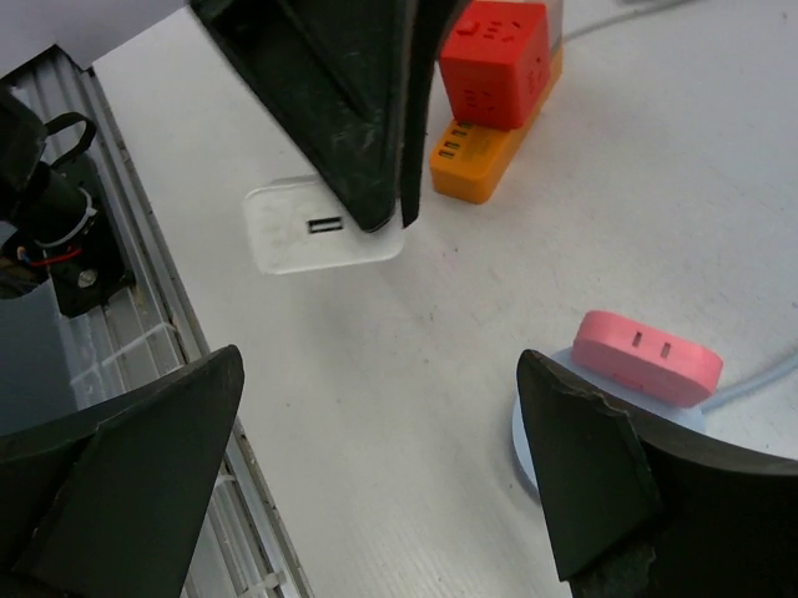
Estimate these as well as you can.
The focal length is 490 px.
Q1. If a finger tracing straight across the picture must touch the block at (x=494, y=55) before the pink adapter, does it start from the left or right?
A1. Left.

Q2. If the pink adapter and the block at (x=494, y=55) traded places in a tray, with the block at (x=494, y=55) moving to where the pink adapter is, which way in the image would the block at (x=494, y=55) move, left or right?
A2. Right.

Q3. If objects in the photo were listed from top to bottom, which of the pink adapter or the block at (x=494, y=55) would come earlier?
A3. The block.

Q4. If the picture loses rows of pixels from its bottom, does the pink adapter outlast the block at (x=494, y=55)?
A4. No.

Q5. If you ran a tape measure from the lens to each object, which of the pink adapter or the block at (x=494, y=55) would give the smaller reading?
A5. The pink adapter.

